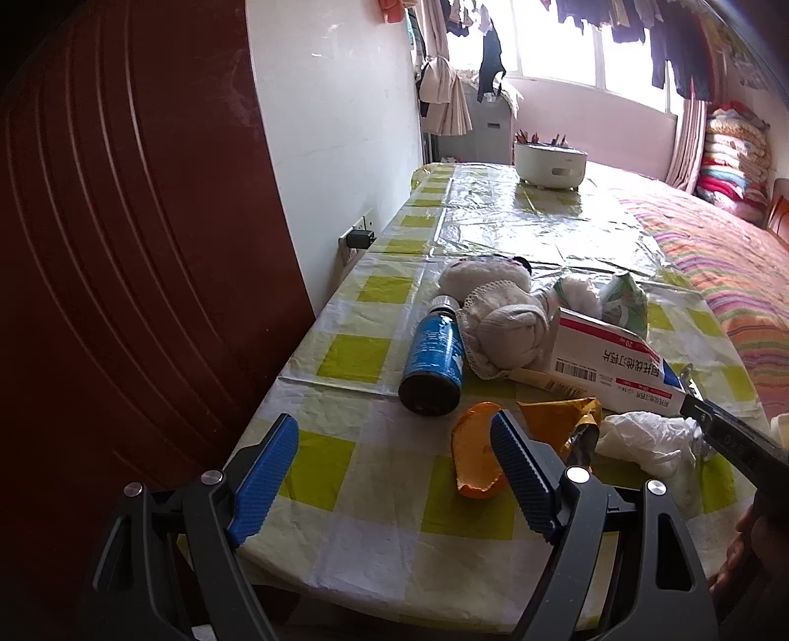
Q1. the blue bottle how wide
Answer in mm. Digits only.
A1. 38

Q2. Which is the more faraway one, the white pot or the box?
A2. white pot

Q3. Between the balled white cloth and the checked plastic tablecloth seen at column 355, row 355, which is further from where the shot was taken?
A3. checked plastic tablecloth

